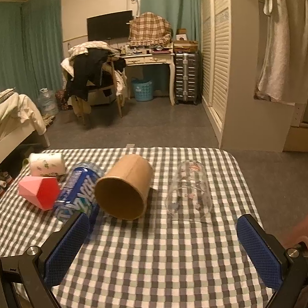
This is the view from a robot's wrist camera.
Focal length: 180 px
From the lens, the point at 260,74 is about 100.0 cm away.
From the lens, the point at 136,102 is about 260.0 cm away.
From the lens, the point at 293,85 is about 95.1 cm away.
